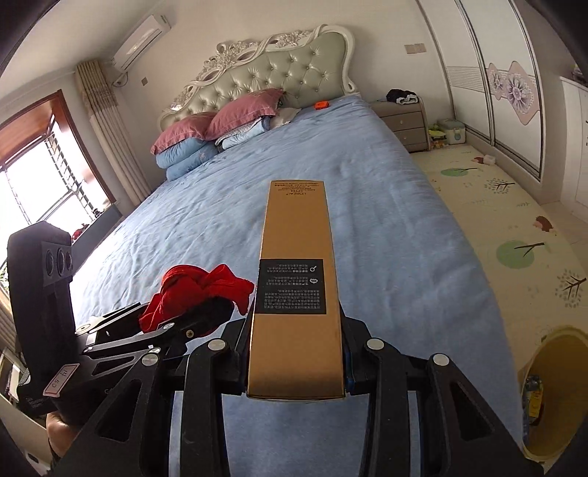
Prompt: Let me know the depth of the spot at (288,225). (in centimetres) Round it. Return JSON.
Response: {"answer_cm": 12}

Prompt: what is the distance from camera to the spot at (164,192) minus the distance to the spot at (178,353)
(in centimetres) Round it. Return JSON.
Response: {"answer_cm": 128}

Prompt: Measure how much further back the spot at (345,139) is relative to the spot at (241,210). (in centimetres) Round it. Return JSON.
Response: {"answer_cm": 13}

